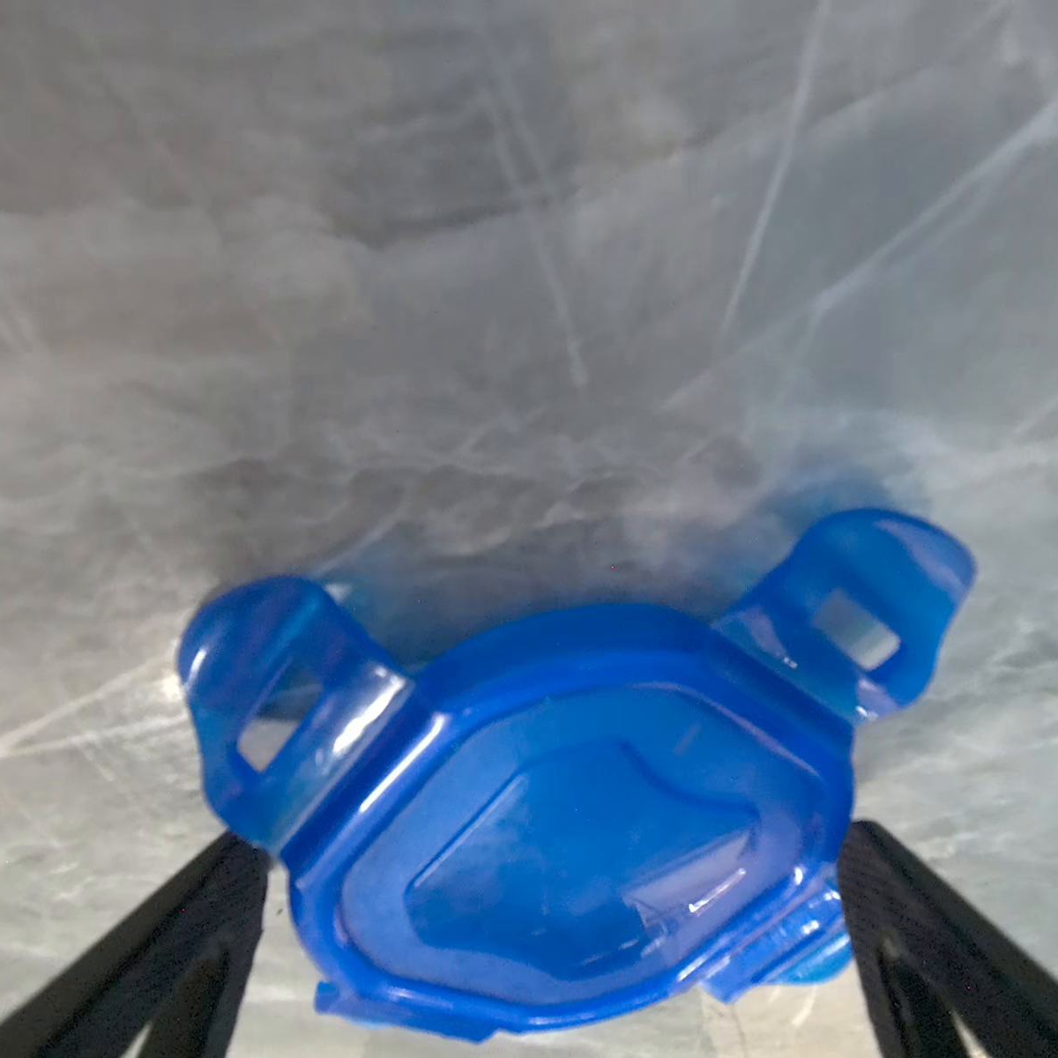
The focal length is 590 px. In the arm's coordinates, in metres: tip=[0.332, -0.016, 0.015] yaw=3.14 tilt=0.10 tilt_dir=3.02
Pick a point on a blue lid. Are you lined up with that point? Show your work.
Blue lid: at (554, 824)
Going straight down, the gripper lands at: (554, 854)
Offset right in the image ~ -0.001 m
Offset up in the image ~ 0.013 m
Image right, in the arm's axes = (cos(yaw), sin(yaw)) = (cos(3.14), sin(3.14)) = (-1.000, 0.002)
Image up, in the arm's axes = (-sin(yaw), cos(yaw)) = (-0.002, -1.000)
Move = offset right * image right + offset up * image up = -0.001 * (-1.000, 0.002) + 0.013 * (-0.002, -1.000) = (0.001, -0.013) m
New position = tip + move = (0.332, -0.016) + (0.001, -0.013) = (0.333, -0.029) m
Distance to move = sqrt(0.001**2 + (-0.013)**2) = 0.013 m
Lined up (within 0.02 m)? 0.013 < 0.02, so yes
